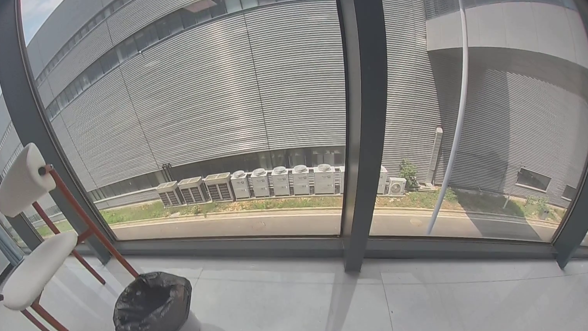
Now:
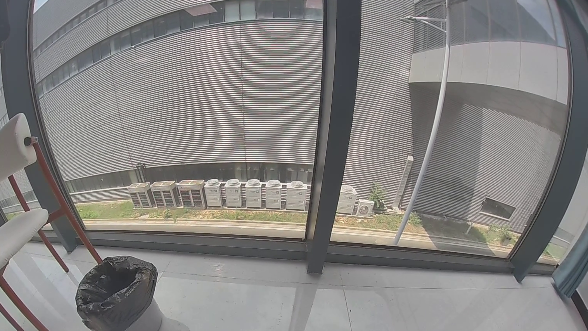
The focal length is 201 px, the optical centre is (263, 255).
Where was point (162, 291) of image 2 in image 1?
[198, 297]
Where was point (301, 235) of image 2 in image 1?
[336, 230]
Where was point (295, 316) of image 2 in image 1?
[334, 320]
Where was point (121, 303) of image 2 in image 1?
[158, 322]
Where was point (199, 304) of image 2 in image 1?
[235, 311]
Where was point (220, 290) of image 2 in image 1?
[256, 295]
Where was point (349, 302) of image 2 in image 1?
[391, 302]
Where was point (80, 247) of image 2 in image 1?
[114, 260]
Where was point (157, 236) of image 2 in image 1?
[188, 242]
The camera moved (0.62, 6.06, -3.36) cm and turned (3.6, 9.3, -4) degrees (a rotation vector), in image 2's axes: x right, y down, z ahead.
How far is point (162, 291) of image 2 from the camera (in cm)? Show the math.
In image 1: (198, 297)
Lens distortion: too large to triangulate
Estimated depth ≈ 78.1 cm
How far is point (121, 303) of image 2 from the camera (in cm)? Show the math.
In image 1: (158, 322)
Lens distortion: too large to triangulate
Estimated depth ≈ 45.9 cm
